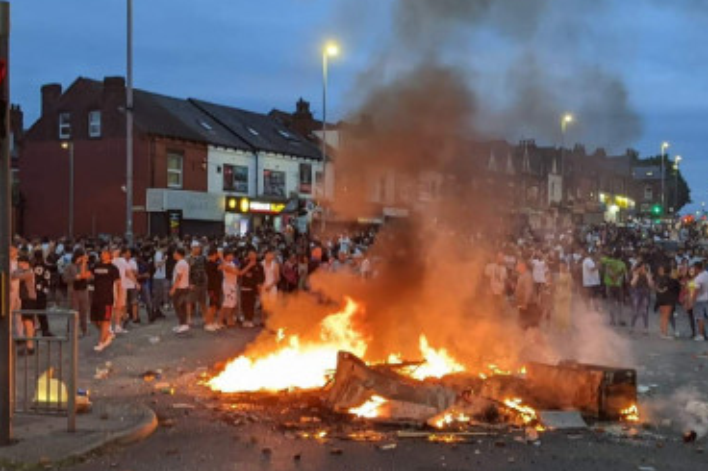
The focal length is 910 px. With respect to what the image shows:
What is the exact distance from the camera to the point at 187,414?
32.4 feet

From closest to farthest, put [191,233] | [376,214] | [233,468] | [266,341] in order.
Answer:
[233,468], [266,341], [376,214], [191,233]

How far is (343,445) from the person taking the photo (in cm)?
838

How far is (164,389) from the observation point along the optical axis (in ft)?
37.7

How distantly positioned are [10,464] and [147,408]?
2.31 meters

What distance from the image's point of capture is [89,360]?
14198mm

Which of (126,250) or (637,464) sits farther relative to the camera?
(126,250)

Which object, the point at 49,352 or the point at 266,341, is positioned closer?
the point at 49,352

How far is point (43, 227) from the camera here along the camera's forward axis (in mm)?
44547

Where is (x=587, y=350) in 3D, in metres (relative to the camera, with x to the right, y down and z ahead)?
(3.88, 1.92, 14.84)

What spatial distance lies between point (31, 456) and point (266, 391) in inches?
148

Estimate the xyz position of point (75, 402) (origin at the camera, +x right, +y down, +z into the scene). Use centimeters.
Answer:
(-259, 156, 881)

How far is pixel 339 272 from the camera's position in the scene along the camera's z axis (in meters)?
14.4

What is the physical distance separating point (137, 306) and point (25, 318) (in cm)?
488

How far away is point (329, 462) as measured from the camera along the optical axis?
7684 millimetres

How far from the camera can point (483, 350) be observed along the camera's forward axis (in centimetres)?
1297

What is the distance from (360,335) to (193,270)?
722cm

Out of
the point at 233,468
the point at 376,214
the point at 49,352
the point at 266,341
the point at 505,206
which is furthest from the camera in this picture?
the point at 505,206

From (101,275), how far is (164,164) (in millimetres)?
26559

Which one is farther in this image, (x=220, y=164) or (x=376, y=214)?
(x=220, y=164)

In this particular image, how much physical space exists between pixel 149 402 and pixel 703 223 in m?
71.6

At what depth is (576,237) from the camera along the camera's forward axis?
35950 mm

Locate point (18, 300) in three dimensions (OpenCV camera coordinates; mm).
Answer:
(-5086, 987, 14351)
